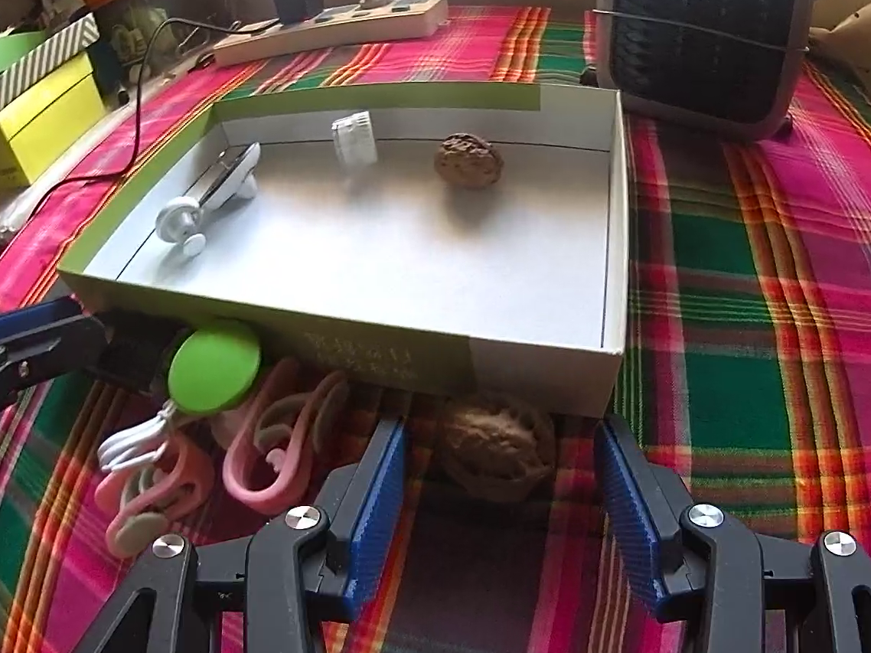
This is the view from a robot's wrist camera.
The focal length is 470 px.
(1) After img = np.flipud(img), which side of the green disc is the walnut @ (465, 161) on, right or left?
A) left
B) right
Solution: B)
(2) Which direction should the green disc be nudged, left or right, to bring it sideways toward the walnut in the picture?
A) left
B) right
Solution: B)
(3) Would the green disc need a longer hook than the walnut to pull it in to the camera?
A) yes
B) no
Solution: B)
